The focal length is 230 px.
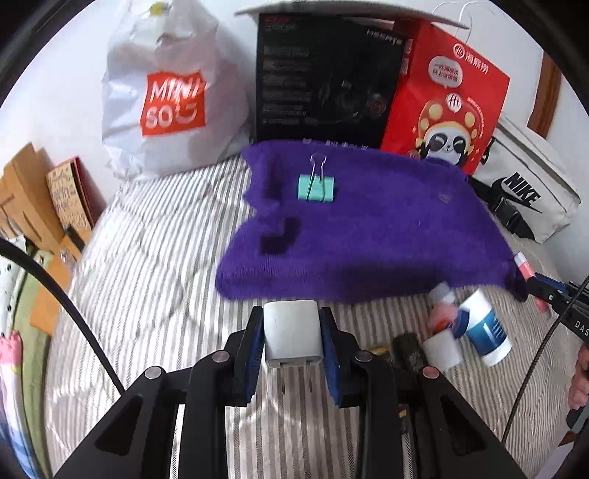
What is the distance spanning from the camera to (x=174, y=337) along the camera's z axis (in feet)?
0.52

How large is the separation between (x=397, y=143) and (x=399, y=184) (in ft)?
0.25

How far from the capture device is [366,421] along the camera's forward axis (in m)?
0.05

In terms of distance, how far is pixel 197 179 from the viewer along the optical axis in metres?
0.29

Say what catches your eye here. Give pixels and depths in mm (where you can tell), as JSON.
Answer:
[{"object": "white plug adapter", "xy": [291, 334], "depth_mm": 99}, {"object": "black cable", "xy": [74, 313]}, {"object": "purple towel", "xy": [368, 236], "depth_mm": 230}, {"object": "mint-green binder clip", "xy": [317, 187], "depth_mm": 253}, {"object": "striped bedcover", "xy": [155, 265], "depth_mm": 199}]

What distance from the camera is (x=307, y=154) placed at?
0.29 metres

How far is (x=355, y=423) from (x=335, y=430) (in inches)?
0.62

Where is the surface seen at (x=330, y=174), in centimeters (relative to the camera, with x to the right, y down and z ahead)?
(5.4, -11.1, 29.3)

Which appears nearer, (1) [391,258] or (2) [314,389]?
(2) [314,389]

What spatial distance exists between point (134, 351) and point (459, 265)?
0.998 feet

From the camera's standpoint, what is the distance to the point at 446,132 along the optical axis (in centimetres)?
27.1

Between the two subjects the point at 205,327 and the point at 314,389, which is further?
the point at 205,327

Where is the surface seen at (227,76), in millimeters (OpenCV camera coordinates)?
(-76, -214, 199)

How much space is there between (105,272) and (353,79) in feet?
1.31

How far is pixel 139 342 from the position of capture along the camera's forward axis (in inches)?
5.92

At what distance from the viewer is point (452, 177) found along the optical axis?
0.29 m

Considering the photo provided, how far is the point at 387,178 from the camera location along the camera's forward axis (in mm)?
302
